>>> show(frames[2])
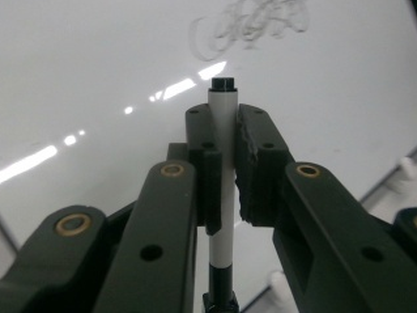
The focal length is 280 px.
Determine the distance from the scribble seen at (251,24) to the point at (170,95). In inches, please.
3.4 inches
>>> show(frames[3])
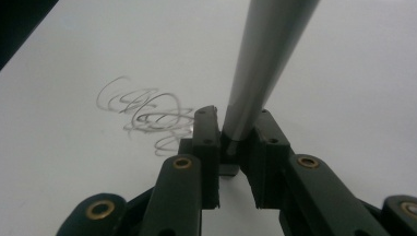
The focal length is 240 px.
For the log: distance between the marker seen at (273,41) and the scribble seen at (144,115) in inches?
4.7 inches
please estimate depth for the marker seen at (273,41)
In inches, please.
1.9 inches
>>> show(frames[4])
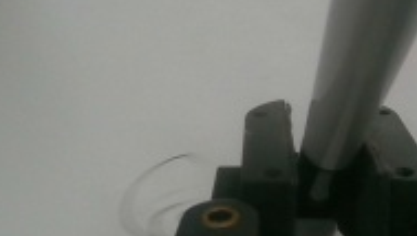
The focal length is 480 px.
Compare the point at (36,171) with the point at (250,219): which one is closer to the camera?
the point at (250,219)
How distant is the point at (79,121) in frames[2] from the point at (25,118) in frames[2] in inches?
1.0 inches
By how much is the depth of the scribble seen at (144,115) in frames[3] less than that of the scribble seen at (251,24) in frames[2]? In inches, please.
2.1 inches
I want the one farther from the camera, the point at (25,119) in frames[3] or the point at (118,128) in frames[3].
the point at (25,119) in frames[3]
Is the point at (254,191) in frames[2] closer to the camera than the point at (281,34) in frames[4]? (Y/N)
Y
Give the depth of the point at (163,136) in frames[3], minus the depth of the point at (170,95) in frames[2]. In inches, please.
-1.4 inches
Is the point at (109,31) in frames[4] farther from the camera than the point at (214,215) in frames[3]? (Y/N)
Y
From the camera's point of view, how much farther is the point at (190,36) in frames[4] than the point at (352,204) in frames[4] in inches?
3.1 inches
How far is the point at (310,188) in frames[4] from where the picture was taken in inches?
3.6 inches
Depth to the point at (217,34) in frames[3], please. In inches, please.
6.4 inches
